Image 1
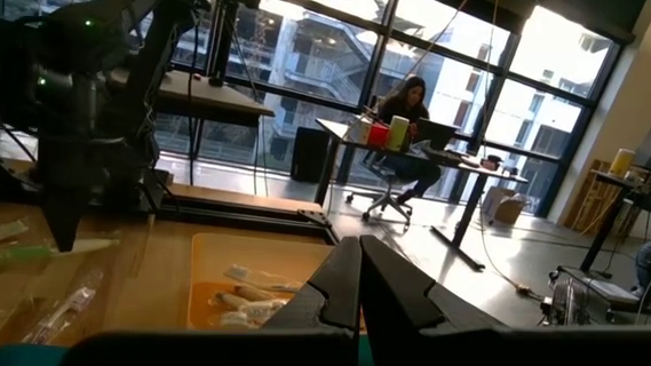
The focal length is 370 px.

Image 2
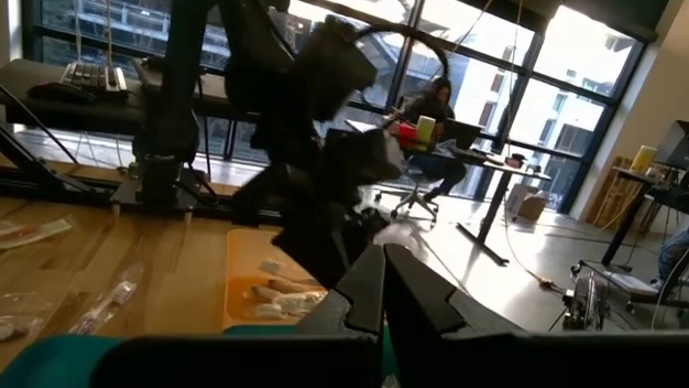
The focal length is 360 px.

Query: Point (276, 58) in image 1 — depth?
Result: Maybe 3.39 meters.
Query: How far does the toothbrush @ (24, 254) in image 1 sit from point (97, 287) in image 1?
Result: 0.11 meters or so.
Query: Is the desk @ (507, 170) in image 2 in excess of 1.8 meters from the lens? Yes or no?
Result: yes
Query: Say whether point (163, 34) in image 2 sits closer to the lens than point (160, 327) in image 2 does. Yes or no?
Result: no
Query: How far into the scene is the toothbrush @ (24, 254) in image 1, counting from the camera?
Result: That's 0.45 meters.
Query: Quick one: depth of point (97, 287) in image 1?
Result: It's roughly 0.43 meters from the lens.
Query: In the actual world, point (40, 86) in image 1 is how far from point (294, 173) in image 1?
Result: Straight line: 3.18 meters.
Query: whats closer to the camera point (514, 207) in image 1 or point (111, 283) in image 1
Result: Going with point (111, 283) in image 1.
